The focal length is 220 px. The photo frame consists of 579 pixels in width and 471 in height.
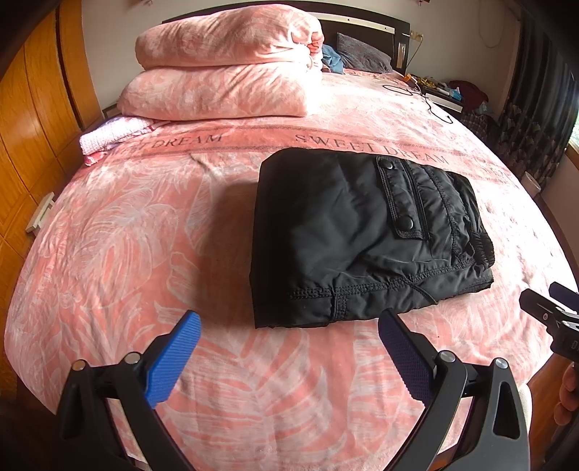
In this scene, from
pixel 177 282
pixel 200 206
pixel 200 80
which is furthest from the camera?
pixel 200 80

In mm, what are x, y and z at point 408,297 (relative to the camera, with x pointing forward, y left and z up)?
(183, -111, -48)

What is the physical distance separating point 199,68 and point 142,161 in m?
0.324

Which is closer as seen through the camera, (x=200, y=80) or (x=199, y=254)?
(x=199, y=254)

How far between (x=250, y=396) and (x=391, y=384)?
0.151 metres

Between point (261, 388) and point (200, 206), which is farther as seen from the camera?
point (200, 206)

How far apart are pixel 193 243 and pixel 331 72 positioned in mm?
1333

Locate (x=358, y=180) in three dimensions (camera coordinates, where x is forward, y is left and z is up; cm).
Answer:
(24.5, -8.1, 7.8)

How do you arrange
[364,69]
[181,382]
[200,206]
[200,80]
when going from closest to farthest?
1. [181,382]
2. [200,206]
3. [200,80]
4. [364,69]

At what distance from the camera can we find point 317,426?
0.549 feet

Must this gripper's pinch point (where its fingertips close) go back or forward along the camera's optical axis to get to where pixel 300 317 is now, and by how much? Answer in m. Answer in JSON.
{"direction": "forward", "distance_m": 0.042}

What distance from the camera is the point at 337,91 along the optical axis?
0.743m

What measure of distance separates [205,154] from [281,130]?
190mm

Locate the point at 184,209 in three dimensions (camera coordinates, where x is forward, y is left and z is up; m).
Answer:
(0.329, 0.170, 0.060)

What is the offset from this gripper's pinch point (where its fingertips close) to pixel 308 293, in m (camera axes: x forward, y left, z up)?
(0.046, -0.016, -0.003)

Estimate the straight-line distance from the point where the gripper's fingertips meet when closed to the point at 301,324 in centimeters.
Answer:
5.2

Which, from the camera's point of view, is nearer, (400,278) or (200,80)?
(400,278)

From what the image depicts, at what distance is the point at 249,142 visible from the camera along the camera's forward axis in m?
0.448

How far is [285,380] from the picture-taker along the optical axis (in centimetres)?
19.9

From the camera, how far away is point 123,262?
0.267 metres

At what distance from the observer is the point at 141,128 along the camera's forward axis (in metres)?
0.522

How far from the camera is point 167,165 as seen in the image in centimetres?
40.9

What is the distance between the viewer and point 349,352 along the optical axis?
0.217 m

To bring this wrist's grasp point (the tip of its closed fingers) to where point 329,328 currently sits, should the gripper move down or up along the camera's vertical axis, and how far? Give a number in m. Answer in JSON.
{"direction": "down", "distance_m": 0.057}

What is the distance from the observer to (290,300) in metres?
0.176

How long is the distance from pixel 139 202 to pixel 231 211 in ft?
0.644

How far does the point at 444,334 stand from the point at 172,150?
0.632 meters
